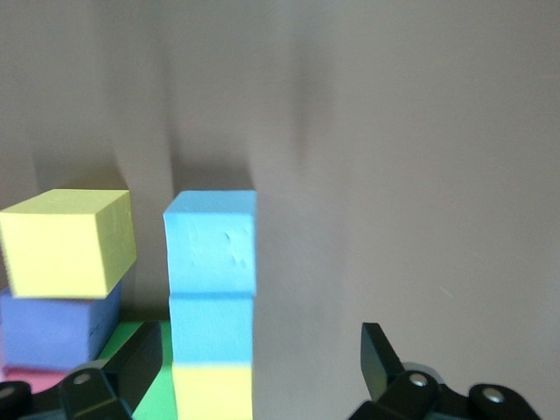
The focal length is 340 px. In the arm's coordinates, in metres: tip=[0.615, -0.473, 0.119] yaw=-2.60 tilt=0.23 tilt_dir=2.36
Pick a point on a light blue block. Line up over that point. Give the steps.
Light blue block: pixel (208, 223)
Going straight down, the gripper lands at: (261, 241)
Offset right in the image ≈ -0.030 m
Offset up in the image ≈ 0.041 m
Image right, in the arm's axes = (cos(yaw), sin(yaw)) = (cos(-2.60), sin(-2.60)) = (-0.857, -0.516)
Image up, in the arm's axes = (-sin(yaw), cos(yaw)) = (0.516, -0.857)
Move = offset right · image right + offset up · image up = -0.030 · (-0.857, -0.516) + 0.041 · (0.516, -0.857) = (0.047, -0.020) m
New position = tip + move = (0.615, -0.473) + (0.047, -0.020) = (0.662, -0.493) m
Length of the move = √(0.047² + (-0.020)²) = 0.051 m
Already lined up (within 0.02 m)? 0.051 ≥ 0.02, so no
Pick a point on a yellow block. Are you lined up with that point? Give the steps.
Yellow block: pixel (68, 247)
Going straight down, the gripper lands at: (261, 241)
Offset right in the image ≈ -0.122 m
Offset up in the image ≈ 0.027 m
Image right, in the arm's axes = (cos(yaw), sin(yaw)) = (cos(-2.60), sin(-2.60)) = (-0.857, -0.516)
Image up, in the arm's axes = (-sin(yaw), cos(yaw)) = (0.516, -0.857)
Move = offset right · image right + offset up · image up = -0.122 · (-0.857, -0.516) + 0.027 · (0.516, -0.857) = (0.118, 0.040) m
New position = tip + move = (0.615, -0.473) + (0.118, 0.040) = (0.733, -0.433) m
Length of the move = √(0.118² + 0.040²) = 0.125 m
Lined up (within 0.02 m)? 0.125 ≥ 0.02, so no
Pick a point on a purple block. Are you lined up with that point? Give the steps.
Purple block: pixel (51, 334)
Going straight down, the gripper lands at: (261, 241)
Offset right in the image ≈ -0.148 m
Offset up in the image ≈ -0.038 m
Image right, in the arm's axes = (cos(yaw), sin(yaw)) = (cos(-2.60), sin(-2.60)) = (-0.857, -0.516)
Image up, in the arm's axes = (-sin(yaw), cos(yaw)) = (0.516, -0.857)
Move = offset right · image right + offset up · image up = -0.148 · (-0.857, -0.516) + (-0.038) · (0.516, -0.857) = (0.107, 0.109) m
New position = tip + move = (0.615, -0.473) + (0.107, 0.109) = (0.722, -0.364) m
Length of the move = √(0.107² + 0.109²) = 0.153 m
Lined up (within 0.02 m)? 0.153 ≥ 0.02, so no
